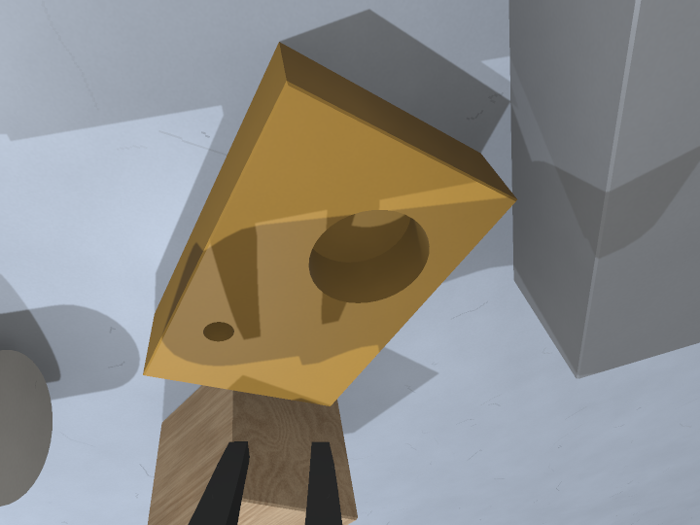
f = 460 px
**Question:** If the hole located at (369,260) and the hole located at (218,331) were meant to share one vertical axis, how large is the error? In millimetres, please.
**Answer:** about 46 millimeters

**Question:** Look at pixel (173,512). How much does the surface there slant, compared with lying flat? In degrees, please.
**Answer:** about 90 deg

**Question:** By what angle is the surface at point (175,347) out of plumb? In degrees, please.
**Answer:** about 90 deg

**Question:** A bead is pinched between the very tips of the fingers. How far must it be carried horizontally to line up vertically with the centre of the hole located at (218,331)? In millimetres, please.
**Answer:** about 24 millimeters

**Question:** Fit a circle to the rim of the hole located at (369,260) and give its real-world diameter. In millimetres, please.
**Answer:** about 32 millimeters

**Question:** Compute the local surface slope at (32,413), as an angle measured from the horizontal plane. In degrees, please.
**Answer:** about 90 deg

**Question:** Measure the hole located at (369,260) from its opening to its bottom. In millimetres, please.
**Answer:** about 17 millimeters

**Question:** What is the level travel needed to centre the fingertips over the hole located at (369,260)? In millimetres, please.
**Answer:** about 50 millimeters

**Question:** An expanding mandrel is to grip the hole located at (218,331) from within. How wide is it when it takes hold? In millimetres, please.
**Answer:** about 8 millimeters

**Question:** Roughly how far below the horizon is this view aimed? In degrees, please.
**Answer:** about 47 deg

